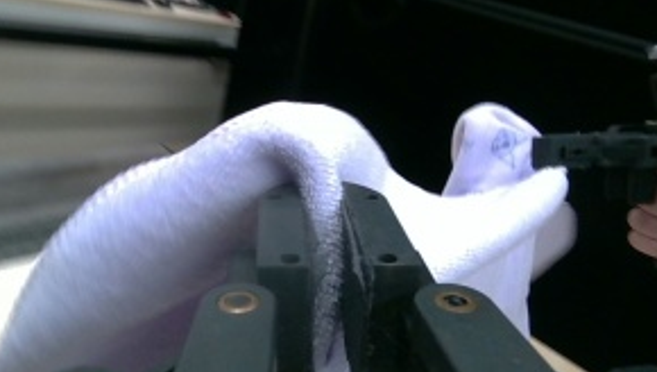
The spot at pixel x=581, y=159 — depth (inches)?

14.2 inches.

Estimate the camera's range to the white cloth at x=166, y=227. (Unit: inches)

4.5 inches.

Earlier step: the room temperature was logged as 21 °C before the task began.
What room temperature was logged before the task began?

21 °C

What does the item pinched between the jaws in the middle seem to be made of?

Soft, fuzzy fabric

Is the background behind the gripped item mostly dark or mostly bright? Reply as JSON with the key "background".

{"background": "mostly dark"}

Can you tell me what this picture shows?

A dark gripper pinches a white cloth in its jaws, while another dark gripper-like part reaches the cloth from the right and some fingers show at the right edge.

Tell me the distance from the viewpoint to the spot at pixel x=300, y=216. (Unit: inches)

3.8 inches.

